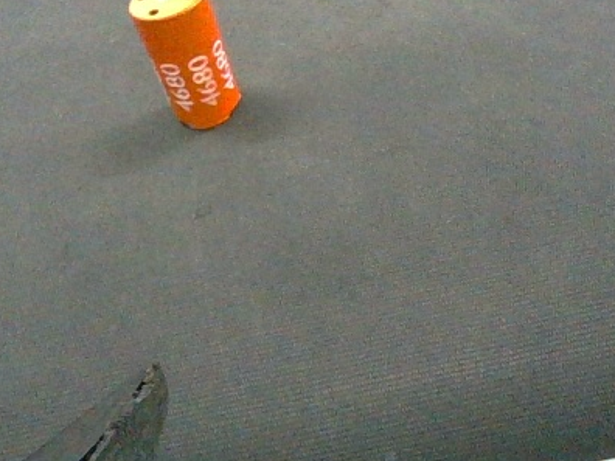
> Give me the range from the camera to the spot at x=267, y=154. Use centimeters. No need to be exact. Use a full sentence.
The estimated depth of the spot at x=267, y=154 from the camera is 36cm.
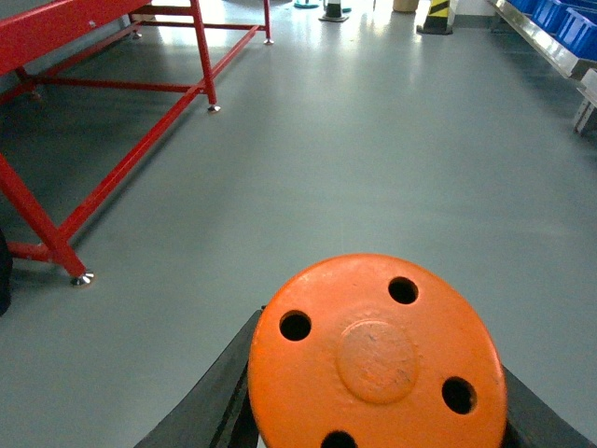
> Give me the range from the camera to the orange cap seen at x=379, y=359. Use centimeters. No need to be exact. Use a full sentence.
The estimated depth of the orange cap seen at x=379, y=359 from the camera is 6cm.
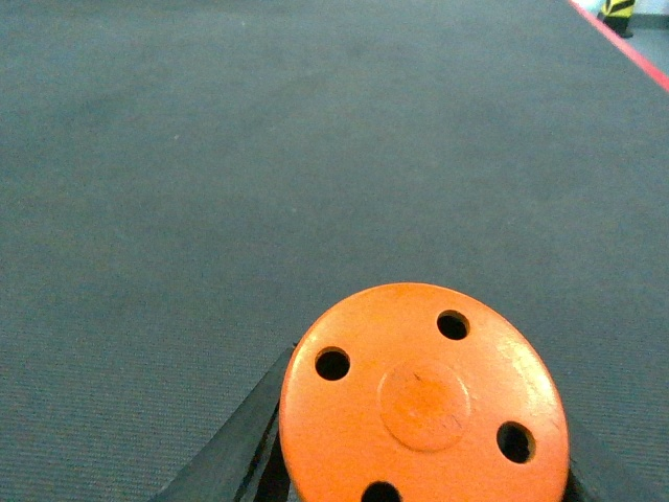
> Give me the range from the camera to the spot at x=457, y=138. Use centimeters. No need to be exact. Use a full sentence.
The estimated depth of the spot at x=457, y=138 from the camera is 45cm.
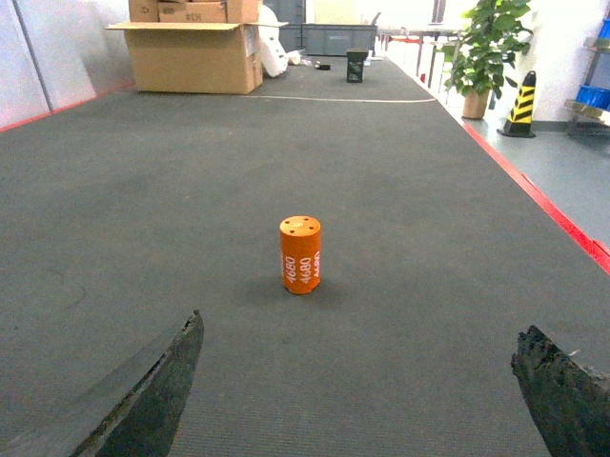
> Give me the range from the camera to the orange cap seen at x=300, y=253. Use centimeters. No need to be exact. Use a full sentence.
The estimated depth of the orange cap seen at x=300, y=253 from the camera is 40cm.
